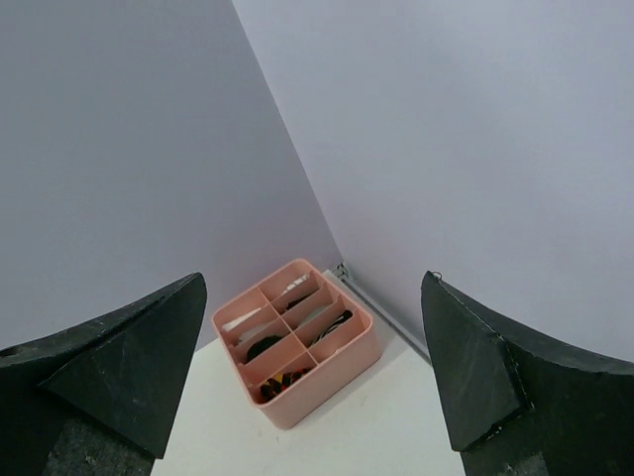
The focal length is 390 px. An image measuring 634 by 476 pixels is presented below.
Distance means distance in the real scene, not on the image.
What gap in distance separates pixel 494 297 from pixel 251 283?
1.827ft

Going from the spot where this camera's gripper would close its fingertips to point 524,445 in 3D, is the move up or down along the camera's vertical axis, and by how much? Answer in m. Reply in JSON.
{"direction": "down", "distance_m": 0.021}

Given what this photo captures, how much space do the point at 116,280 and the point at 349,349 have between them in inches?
18.32

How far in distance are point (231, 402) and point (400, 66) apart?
63.0cm

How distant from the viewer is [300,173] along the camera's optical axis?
32.70 inches

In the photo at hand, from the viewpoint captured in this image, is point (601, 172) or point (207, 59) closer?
point (601, 172)

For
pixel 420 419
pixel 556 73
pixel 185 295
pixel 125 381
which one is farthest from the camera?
pixel 420 419

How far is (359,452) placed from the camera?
0.56 metres

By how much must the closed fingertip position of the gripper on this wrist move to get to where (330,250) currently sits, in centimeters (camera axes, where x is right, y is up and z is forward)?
(1.8, -1.6, 78.4)

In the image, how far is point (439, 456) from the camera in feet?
1.69

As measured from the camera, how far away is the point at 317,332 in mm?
732

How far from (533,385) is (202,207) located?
2.481 feet

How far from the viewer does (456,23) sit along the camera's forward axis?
1.003 ft

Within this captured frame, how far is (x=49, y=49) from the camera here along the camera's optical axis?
1.914 ft

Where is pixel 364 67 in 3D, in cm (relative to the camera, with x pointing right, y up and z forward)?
(4.5, 19.3, 44.5)

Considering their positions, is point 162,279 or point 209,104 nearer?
point 209,104

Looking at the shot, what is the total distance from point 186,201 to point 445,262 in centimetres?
49.7

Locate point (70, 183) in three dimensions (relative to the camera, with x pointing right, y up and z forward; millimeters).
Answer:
(-432, 89, 655)

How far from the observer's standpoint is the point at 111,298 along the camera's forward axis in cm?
75.1

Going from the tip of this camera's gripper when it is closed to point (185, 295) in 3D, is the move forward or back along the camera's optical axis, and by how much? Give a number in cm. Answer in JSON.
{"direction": "back", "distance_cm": 2.0}

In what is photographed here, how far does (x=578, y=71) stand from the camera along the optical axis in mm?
244

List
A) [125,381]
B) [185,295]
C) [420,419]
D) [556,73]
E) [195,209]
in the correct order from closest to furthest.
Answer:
[125,381] < [185,295] < [556,73] < [420,419] < [195,209]

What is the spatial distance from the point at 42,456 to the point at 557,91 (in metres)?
0.32

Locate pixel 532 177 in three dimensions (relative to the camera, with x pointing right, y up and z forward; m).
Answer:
(0.170, 0.048, 0.316)

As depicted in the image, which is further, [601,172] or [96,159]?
[96,159]

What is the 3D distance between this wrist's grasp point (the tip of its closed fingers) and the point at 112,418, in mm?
79

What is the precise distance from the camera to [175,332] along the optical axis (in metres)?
0.12
